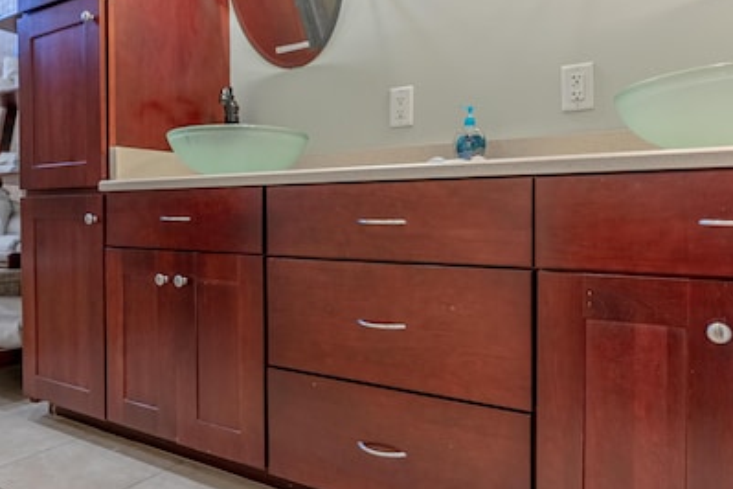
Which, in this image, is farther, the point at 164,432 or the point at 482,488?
the point at 164,432

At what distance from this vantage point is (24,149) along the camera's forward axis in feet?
5.91

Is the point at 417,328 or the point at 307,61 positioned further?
the point at 307,61

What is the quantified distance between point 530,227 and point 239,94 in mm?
1365

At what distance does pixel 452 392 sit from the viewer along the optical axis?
1.10 meters

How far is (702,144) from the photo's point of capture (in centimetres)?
106

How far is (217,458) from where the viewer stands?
152 centimetres

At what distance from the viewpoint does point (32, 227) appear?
5.89 ft

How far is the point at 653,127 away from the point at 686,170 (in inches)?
7.7

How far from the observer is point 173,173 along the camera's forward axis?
5.89ft

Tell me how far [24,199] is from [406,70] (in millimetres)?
1384

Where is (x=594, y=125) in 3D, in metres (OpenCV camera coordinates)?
(0.58, -0.30, 1.47)

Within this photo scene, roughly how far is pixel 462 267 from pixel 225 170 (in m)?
0.79

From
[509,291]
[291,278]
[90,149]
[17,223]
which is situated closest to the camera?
[509,291]

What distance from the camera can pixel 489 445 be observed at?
1.07 m

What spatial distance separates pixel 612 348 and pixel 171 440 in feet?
3.79

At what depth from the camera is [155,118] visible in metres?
1.74

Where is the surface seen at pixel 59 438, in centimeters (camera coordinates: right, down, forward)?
(-103, 65, 170)

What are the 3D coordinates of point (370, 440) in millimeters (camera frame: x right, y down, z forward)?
(3, 430, 1189)

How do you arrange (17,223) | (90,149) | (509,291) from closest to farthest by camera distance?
(509,291), (90,149), (17,223)

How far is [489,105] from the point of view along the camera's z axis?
159 cm

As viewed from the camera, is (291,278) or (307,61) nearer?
(291,278)

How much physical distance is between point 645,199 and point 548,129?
615 mm
